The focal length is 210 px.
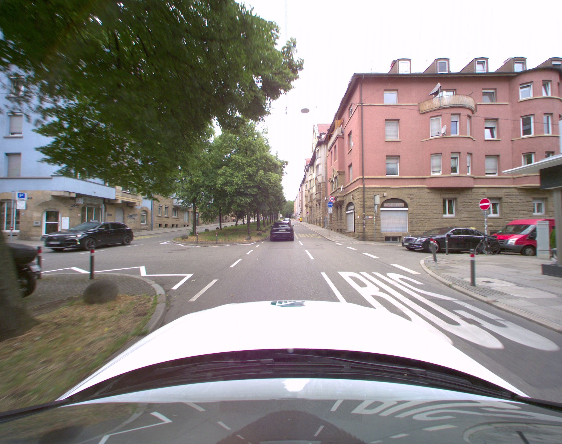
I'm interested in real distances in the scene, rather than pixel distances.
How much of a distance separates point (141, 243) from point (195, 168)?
14.2 meters

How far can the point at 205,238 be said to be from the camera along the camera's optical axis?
17.7 m

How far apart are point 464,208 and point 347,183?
10.2 m

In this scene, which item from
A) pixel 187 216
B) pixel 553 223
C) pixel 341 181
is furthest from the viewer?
pixel 187 216

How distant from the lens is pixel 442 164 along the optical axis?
17952 mm

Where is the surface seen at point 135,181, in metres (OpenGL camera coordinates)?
(-3.38, 0.88, -4.75)

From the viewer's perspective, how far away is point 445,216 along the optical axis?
18.5 m

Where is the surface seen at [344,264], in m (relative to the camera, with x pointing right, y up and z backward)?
(2.16, -1.58, -7.66)

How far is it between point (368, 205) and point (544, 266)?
40.4 feet

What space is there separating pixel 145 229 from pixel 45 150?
2784cm

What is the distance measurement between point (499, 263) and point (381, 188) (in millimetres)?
11900

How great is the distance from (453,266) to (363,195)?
11931 mm

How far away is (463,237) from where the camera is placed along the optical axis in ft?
37.7

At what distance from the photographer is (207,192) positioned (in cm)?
2124

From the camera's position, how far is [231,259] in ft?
28.4

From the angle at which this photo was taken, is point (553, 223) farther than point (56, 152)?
Yes

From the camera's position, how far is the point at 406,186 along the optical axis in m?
18.3

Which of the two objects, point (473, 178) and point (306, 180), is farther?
point (306, 180)

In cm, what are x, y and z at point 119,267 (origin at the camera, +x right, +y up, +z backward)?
(-571, -158, -726)

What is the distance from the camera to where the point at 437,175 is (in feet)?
58.7

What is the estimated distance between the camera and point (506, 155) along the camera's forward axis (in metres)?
18.5

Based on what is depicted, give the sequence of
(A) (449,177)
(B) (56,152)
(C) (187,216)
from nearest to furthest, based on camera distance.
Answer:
(B) (56,152) < (A) (449,177) < (C) (187,216)

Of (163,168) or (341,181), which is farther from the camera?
(341,181)
